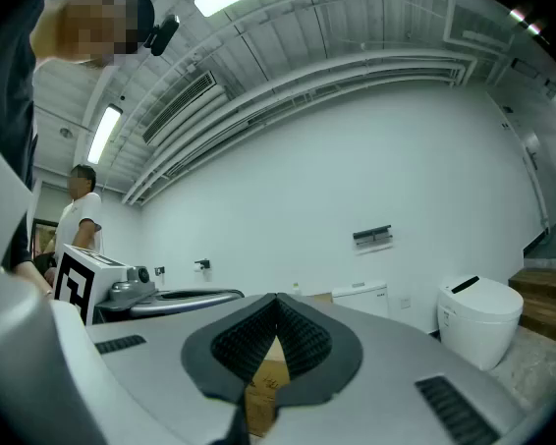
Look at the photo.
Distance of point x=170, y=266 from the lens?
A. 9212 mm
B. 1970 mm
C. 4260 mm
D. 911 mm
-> B
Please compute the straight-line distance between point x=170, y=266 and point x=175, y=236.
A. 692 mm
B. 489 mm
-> B
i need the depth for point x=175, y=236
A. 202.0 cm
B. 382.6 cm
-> A
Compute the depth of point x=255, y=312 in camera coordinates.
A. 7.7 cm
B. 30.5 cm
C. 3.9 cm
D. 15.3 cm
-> A
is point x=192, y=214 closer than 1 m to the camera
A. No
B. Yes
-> A
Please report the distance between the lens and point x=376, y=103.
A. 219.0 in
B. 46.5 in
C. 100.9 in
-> B
